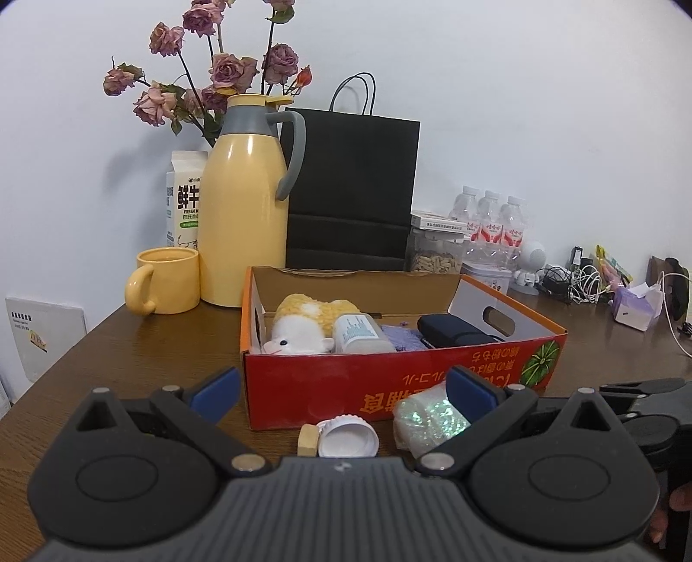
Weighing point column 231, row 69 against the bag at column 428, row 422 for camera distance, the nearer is the bag at column 428, row 422.
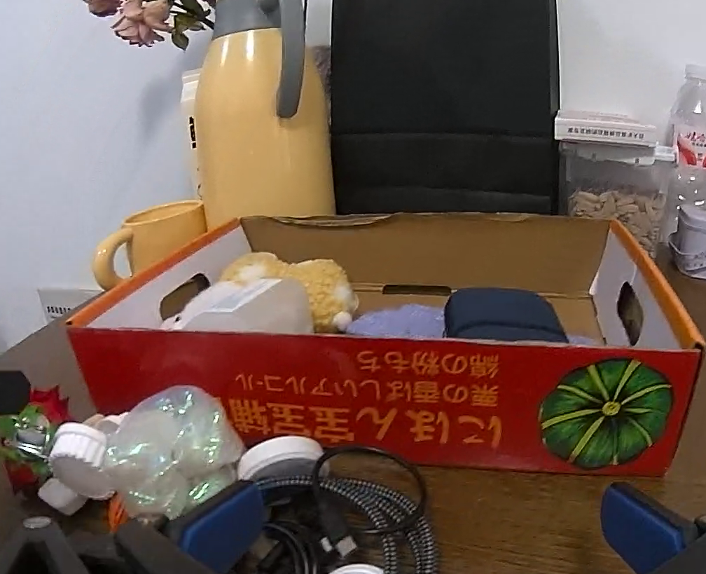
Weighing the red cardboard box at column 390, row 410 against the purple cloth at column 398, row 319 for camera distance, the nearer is the red cardboard box.
